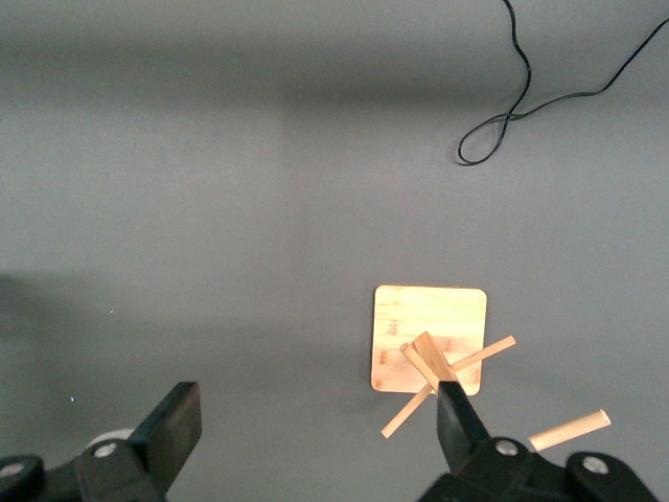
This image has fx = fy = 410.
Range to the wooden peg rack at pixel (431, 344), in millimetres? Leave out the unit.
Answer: 543
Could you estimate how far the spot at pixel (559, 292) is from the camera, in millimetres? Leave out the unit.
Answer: 582
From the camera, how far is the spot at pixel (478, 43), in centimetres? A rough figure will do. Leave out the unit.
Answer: 55
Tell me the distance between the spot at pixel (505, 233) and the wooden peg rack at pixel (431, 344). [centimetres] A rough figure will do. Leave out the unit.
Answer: 19
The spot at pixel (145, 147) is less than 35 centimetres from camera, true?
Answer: No.
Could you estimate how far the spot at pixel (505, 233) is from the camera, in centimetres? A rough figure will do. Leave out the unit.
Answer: 58
